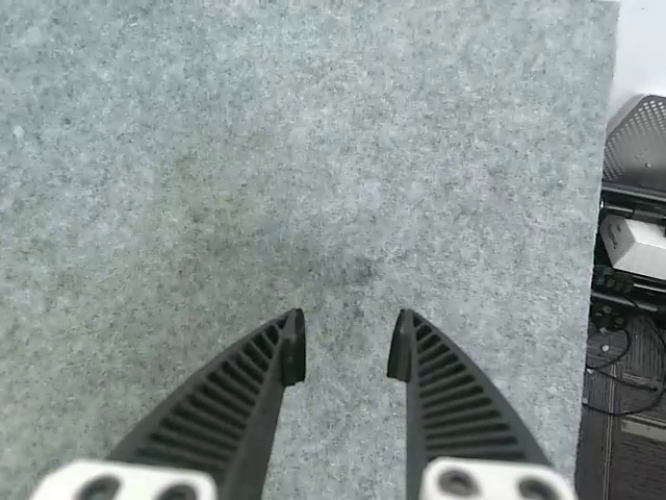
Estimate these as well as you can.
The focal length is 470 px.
pixel (479, 45) behind pixel (105, 477) (depth)	16.4cm
pixel (391, 61) behind pixel (456, 415) (depth)	14.1cm
pixel (415, 172) range from camera	22.1cm
camera-to-pixel (528, 123) distance	22.8cm
camera range to pixel (348, 177)	21.9cm
direct distance pixel (456, 415)–pixel (415, 172)	14.6cm
pixel (348, 177)–pixel (528, 123) distance	9.1cm
